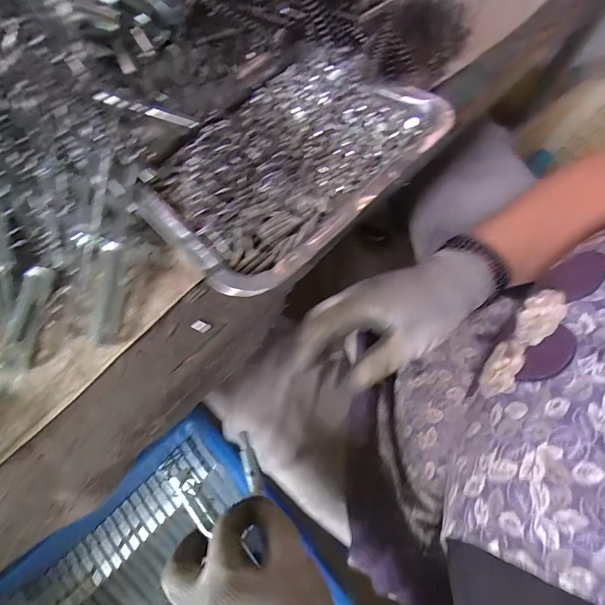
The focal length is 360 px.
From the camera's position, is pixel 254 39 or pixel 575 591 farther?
pixel 254 39

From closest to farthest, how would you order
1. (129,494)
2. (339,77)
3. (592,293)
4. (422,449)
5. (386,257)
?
(592,293), (422,449), (339,77), (129,494), (386,257)

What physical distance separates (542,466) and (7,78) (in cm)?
42.0

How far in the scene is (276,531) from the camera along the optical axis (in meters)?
0.255

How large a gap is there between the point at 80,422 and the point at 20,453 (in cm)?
4.0

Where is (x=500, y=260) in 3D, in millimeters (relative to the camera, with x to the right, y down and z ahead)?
(155, -33, 279)

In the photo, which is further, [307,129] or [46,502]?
[307,129]

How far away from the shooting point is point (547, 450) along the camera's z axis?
0.589 feet

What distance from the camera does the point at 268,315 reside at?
30.4cm

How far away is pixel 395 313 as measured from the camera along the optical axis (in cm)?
26.6

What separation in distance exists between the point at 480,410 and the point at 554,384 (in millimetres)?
47

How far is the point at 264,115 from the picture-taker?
32.9 cm

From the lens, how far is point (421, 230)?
20.66 inches

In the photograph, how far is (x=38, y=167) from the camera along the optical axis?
269 millimetres

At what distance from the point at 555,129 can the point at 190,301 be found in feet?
3.420

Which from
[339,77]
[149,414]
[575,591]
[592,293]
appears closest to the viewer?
[575,591]

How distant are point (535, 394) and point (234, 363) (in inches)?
8.53

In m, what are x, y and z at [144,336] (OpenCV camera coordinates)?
(-0.115, 0.025, 0.259)

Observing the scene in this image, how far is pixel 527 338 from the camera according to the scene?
22.9 cm

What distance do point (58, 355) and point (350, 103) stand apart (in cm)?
31.8

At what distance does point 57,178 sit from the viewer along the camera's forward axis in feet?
0.897

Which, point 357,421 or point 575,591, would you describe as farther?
point 357,421

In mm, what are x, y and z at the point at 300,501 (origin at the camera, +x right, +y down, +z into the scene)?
(-2, 209, 375)
